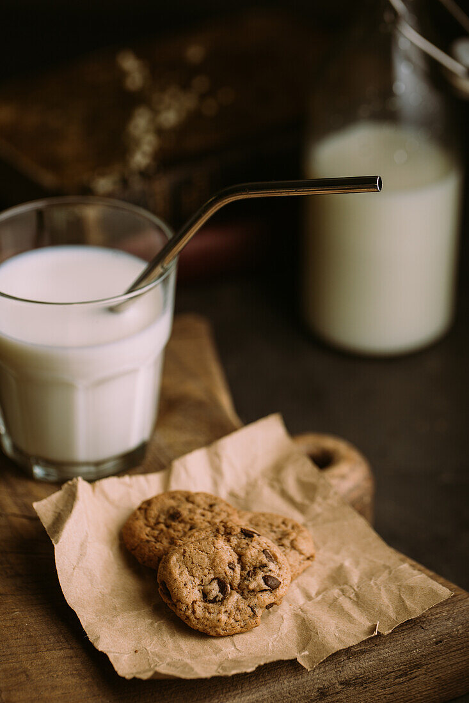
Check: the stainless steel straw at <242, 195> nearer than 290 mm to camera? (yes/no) No.
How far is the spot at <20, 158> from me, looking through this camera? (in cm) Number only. 82.8
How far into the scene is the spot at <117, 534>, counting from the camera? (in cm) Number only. 57.2
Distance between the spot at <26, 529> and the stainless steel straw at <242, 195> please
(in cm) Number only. 18.9
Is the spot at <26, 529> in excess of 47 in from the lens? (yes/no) No.
